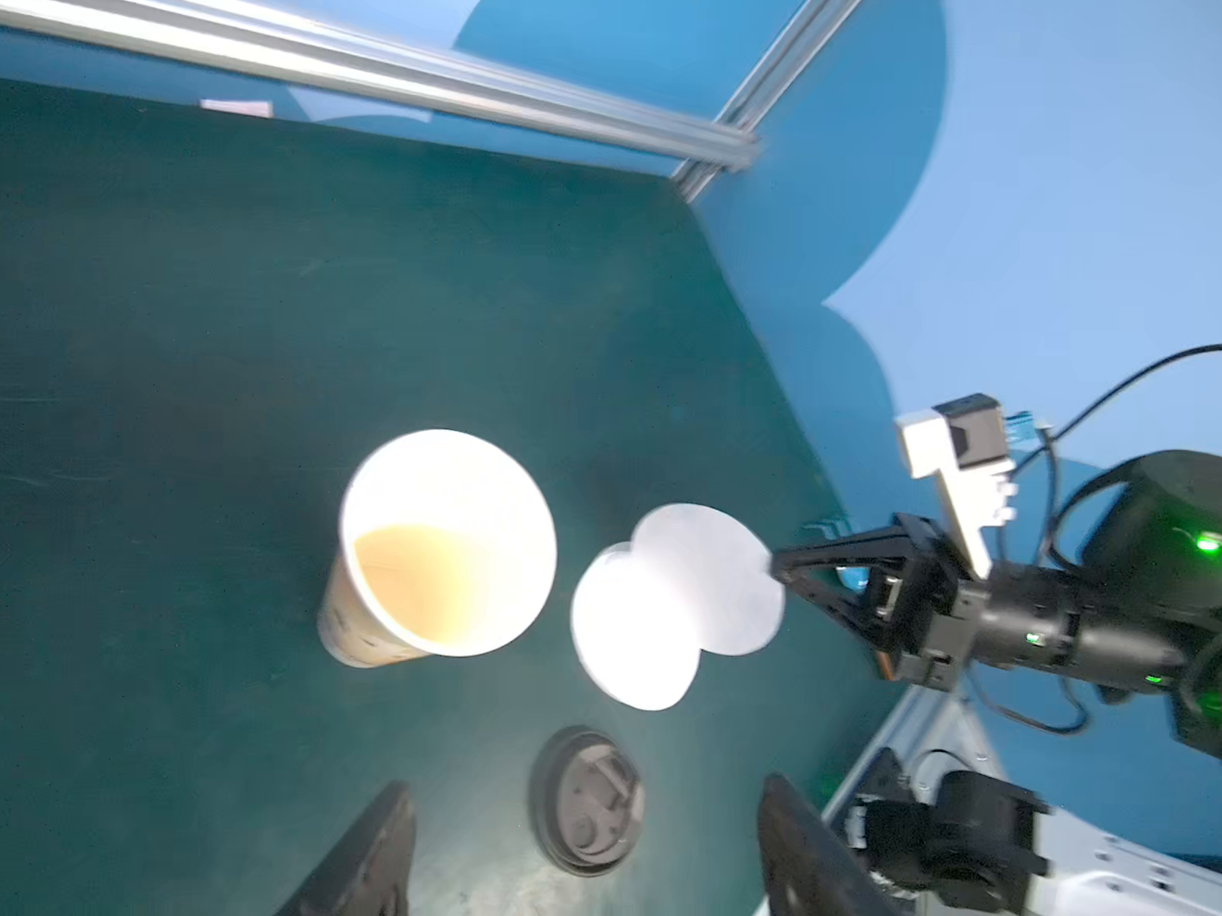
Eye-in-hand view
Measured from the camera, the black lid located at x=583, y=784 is 36.0 centimetres away.
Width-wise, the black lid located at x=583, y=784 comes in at 8.1 centimetres.
